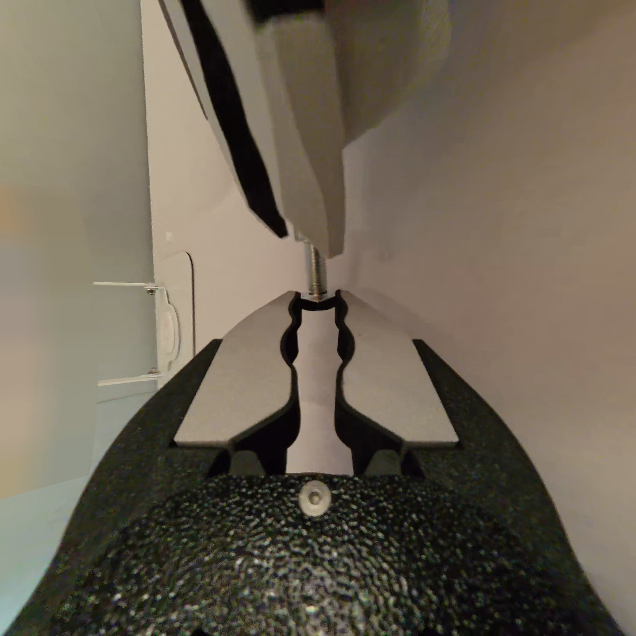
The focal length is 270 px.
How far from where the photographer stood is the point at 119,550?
0.143ft

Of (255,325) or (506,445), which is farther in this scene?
(255,325)

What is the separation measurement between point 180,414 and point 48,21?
2.255 ft

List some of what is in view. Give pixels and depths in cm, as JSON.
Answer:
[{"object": "hex nut", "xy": [316, 298], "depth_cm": 11.9}]

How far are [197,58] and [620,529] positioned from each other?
20.8 centimetres

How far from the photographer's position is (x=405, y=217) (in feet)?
0.443

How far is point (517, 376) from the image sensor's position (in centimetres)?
10.4

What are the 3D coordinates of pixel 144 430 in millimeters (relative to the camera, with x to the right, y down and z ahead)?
(-42, 28, 65)

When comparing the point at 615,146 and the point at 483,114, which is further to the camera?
the point at 483,114

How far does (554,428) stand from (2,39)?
731 millimetres

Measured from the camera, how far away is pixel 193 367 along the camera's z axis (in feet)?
0.276

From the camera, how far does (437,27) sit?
68mm

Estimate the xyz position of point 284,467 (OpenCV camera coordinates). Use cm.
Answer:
(-2.7, 11.8, 21.0)

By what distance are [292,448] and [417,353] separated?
0.154 m

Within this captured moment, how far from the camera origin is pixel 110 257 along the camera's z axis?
0.452 meters

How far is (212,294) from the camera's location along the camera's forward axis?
0.304m

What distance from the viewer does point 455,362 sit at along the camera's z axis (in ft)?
0.393

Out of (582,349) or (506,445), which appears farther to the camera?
(582,349)
